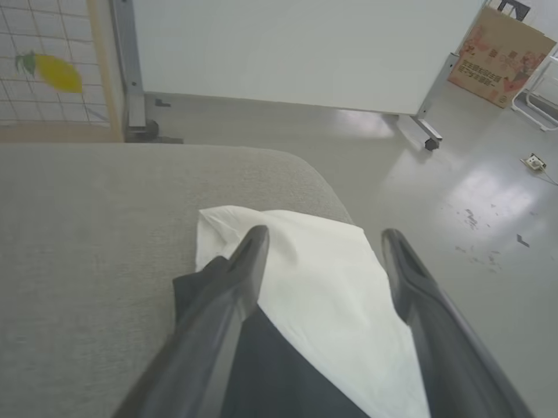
Compute the depth difference, the point at [348, 182] minus the point at [319, 299]. Answer in mm. Just the number. 706
Compute the depth difference, the point at [522, 28] minus the point at [464, 165]. Answer in mm. Just the number. 406
Compute the depth difference, the point at [421, 75] minus the point at [293, 256]. Answer in mm. Just the number. 824
Work out how far the point at [464, 165] is from the point at [348, 182]. Answer in mm. Just the number. 635
quick q: the point at [276, 393] under 80 mm from the cam? Reply YES or NO. NO
Distance between the point at [319, 299] and the point at [276, 393] please
Answer in mm. Just the number. 64
How far does the point at [522, 28] sit from the point at [293, 256], in mm? Just the number. 2331
